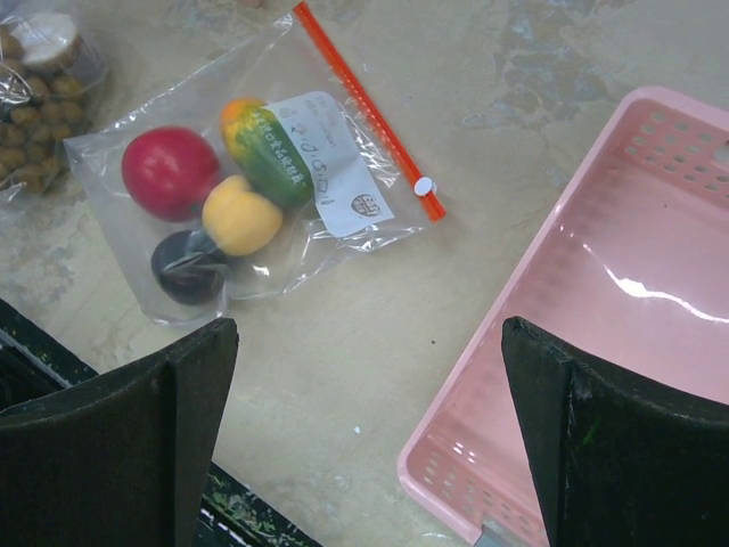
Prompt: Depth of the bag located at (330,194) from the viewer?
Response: 36.0 centimeters.

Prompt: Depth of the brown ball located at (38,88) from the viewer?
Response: 40.4 centimeters.

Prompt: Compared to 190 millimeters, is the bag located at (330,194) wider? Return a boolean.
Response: True

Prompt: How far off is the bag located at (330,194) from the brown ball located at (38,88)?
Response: 29.6 centimeters.

